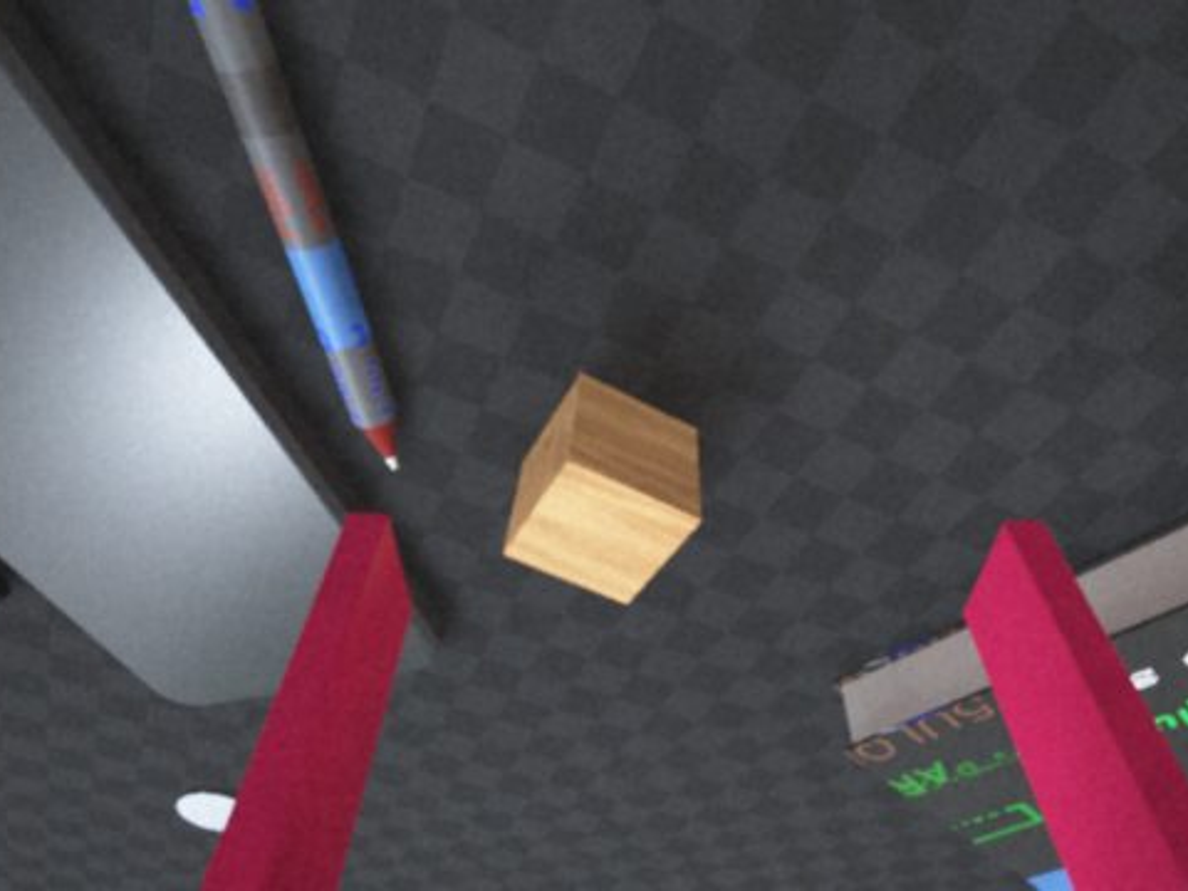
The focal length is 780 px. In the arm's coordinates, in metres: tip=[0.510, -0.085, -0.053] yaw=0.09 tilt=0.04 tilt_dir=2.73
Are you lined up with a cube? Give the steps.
Cube: at (605, 491)
Spot straight below the gripper: (687, 413)
Offset right in the picture ~ -0.013 m
Offset up in the picture ~ 0.002 m
Picture right, in the arm's axes = (cos(yaw), sin(yaw)) = (cos(0.09), sin(0.09)) = (0.996, 0.090)
Picture up, in the arm's axes = (-sin(yaw), cos(yaw)) = (-0.090, 0.996)
Move = offset right * picture right + offset up * picture up = -0.013 * (0.996, 0.090) + 0.002 * (-0.090, 0.996) = (-0.013, 0.001) m
New position = tip + move = (0.510, -0.085) + (-0.013, 0.001) = (0.497, -0.084) m
Length of the move = sqrt((-0.013)**2 + 0.001**2) = 0.013 m
Lined up (within 0.02 m)? 0.013 < 0.02, so yes
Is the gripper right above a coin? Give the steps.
Coin: at (206, 805)
Spot straight below the gripper: (687, 413)
Offset right in the picture ~ -0.132 m
Offset up in the picture ~ -0.146 m
Picture right, in the arm's axes = (cos(yaw), sin(yaw)) = (cos(0.09), sin(0.09)) = (0.996, 0.090)
Picture up, in the arm's axes = (-sin(yaw), cos(yaw)) = (-0.090, 0.996)
Move = offset right * picture right + offset up * picture up = -0.132 * (0.996, 0.090) + (-0.146) * (-0.090, 0.996) = (-0.118, -0.157) m
New position = tip + move = (0.510, -0.085) + (-0.118, -0.157) = (0.392, -0.242) m
Length of the move = sqrt((-0.118)**2 + (-0.157)**2) = 0.196 m
Lined up (within 0.02 m)? 0.196 >= 0.02, so no
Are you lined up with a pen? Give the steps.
Pen: at (298, 209)
Spot straight below the gripper: (687, 413)
Offset right in the picture ~ -0.057 m
Offset up in the picture ~ 0.038 m
Picture right, in the arm's axes = (cos(yaw), sin(yaw)) = (cos(0.09), sin(0.09)) = (0.996, 0.090)
Picture up, in the arm's axes = (-sin(yaw), cos(yaw)) = (-0.090, 0.996)
Move = offset right * picture right + offset up * picture up = -0.057 * (0.996, 0.090) + 0.038 * (-0.090, 0.996) = (-0.060, 0.033) m
New position = tip + move = (0.510, -0.085) + (-0.060, 0.033) = (0.450, -0.052) m
Length of the move = sqrt((-0.060)**2 + 0.033**2) = 0.068 m
Lined up (within 0.02 m)? 0.068 >= 0.02, so no
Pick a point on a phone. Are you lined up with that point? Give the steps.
Phone: at (73, 362)
Spot straight below the gripper: (687, 413)
Offset right in the picture ~ -0.098 m
Offset up in the picture ~ 0.013 m
Picture right, in the arm's axes = (cos(yaw), sin(yaw)) = (cos(0.09), sin(0.09)) = (0.996, 0.090)
Picture up, in the arm's axes = (-sin(yaw), cos(yaw)) = (-0.090, 0.996)
Move = offset right * picture right + offset up * picture up = -0.098 * (0.996, 0.090) + 0.013 * (-0.090, 0.996) = (-0.099, 0.004) m
New position = tip + move = (0.510, -0.085) + (-0.099, 0.004) = (0.411, -0.081) m
Length of the move = sqrt((-0.099)**2 + 0.004**2) = 0.099 m
Lined up (within 0.02 m)? 0.099 >= 0.02, so no
